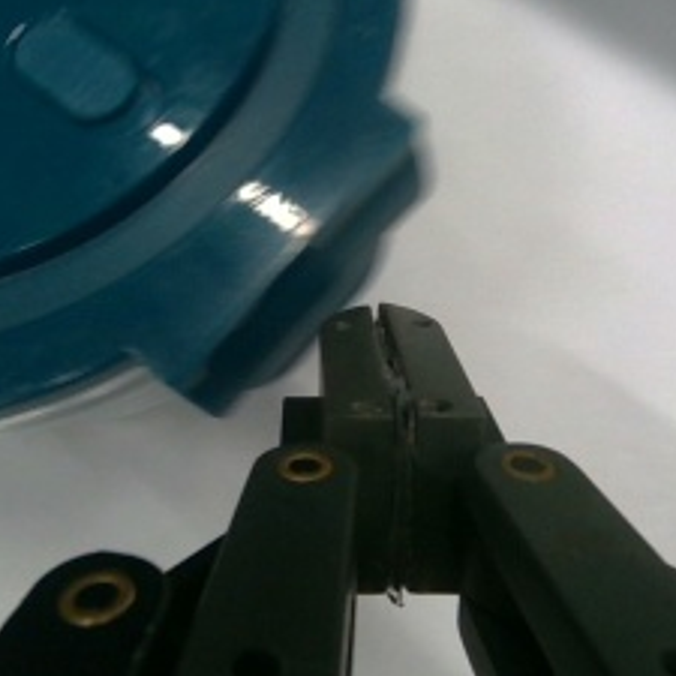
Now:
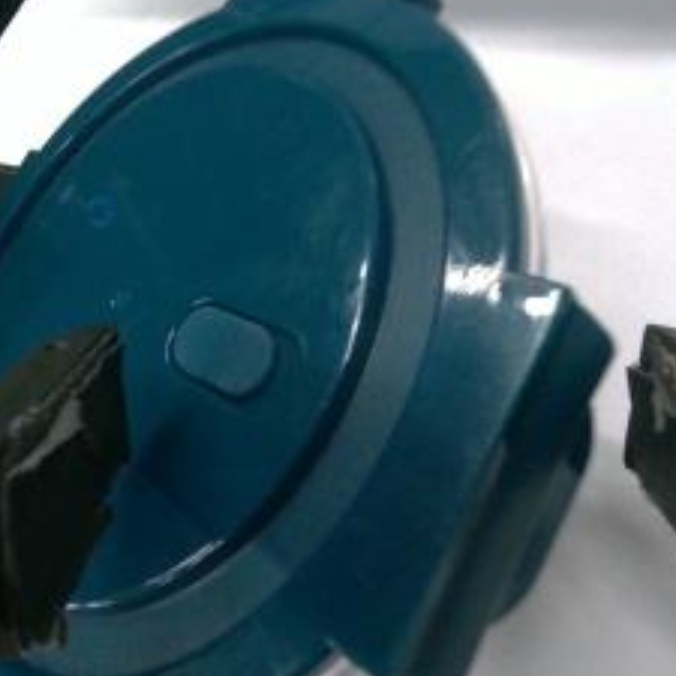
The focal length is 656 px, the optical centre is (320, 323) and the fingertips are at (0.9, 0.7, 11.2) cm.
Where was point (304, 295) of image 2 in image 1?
[179, 47]
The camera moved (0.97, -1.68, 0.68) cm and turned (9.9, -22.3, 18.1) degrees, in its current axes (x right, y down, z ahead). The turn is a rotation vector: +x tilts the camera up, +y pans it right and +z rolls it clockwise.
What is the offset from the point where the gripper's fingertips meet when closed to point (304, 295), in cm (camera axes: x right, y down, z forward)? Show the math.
Same point in image 1: (179, 47)
Lens distortion: small
Corrected for the turn = (179, 47) rotated by (-9.9, 22.3, -18.1) degrees = (379, 191)
Disparity in y = 191 − 295 = -104 px
Pixels from centre = 191 − 323 = -132 px
Depth = (focal length × move down − pixels from centre × move ahead) / disparity = (656 × (-1.68) − (-132) × 0.68) / (-104) = (-1102.08 − (-89.76)) / (-104) = -1012.32 / (-104) = 9.7 cm
Right of the camera = (x − centre x) × depth / focal length = (304 − 320) × 9.7 / 656 = -0.2 cm
Down from the camera = (y − centre y) × depth / focal length = (295 − 323) × 9.7 / 656 = -0.4 cm
From the fingertips = (right, down, depth) − fingertips = (-0.2, -0.4, 9.7) − (0.9, 0.7, 11.2) = (-1.1, -1.1, -1.5) cm
Between the fingers? maybe
